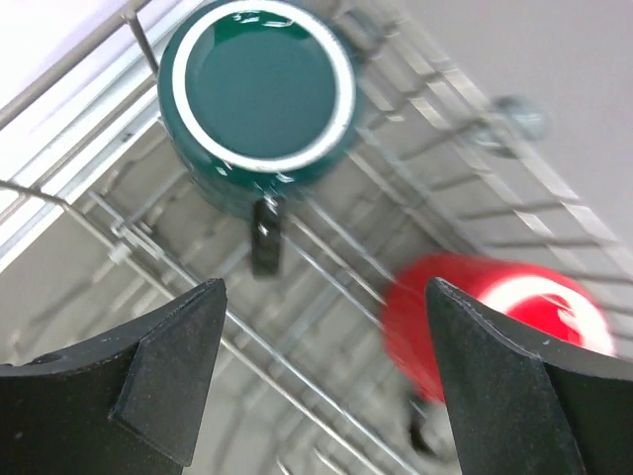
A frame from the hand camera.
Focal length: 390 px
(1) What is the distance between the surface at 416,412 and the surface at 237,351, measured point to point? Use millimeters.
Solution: Around 125 mm.
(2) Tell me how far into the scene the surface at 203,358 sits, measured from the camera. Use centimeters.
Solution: 12.4 cm from the camera.
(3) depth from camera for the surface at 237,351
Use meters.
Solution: About 0.235 m from the camera.
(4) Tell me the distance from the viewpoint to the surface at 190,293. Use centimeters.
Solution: It's roughly 12.7 cm from the lens.
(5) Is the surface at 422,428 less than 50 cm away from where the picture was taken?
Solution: yes
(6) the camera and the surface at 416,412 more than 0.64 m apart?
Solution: no
